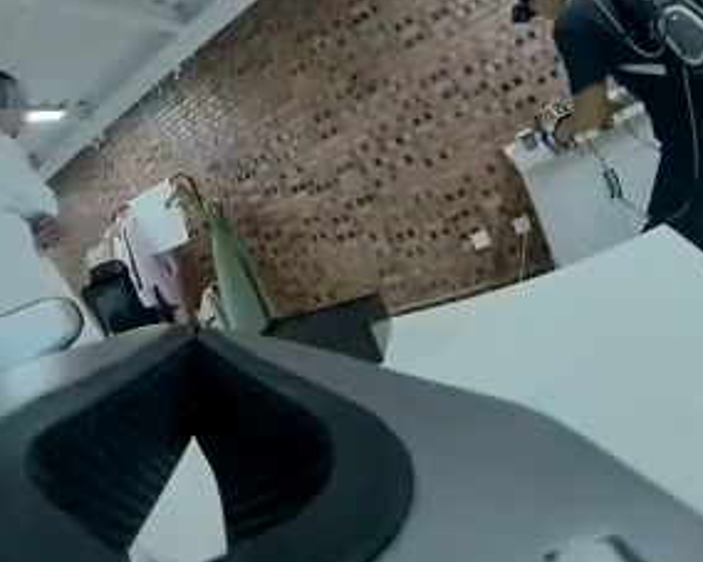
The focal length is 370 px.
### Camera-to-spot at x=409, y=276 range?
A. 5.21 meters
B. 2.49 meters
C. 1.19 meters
B. 2.49 meters

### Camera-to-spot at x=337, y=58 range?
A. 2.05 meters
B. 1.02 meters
A. 2.05 meters

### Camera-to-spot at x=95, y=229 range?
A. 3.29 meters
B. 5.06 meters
A. 3.29 meters

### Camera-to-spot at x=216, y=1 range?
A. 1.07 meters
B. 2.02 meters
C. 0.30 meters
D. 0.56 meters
B. 2.02 meters

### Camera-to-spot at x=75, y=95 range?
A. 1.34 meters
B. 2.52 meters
B. 2.52 meters

